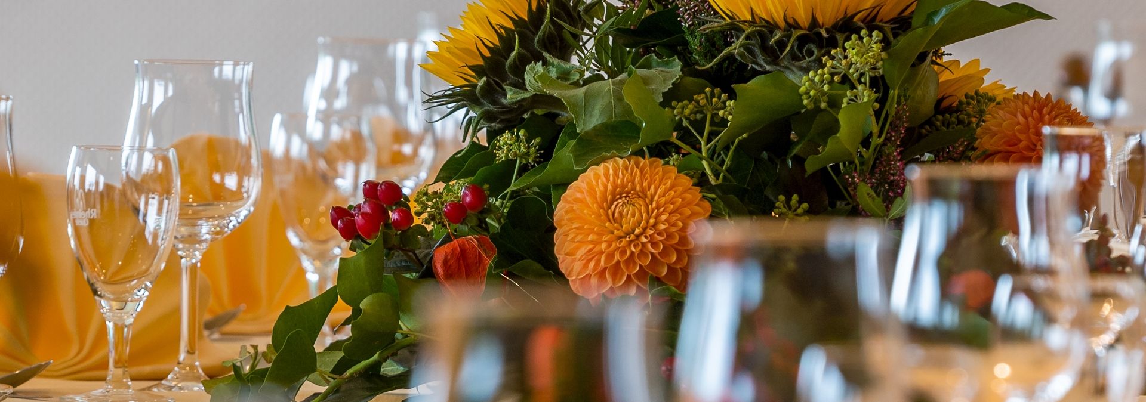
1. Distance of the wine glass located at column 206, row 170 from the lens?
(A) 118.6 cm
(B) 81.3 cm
(A)
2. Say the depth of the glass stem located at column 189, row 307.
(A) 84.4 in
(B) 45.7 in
(B)
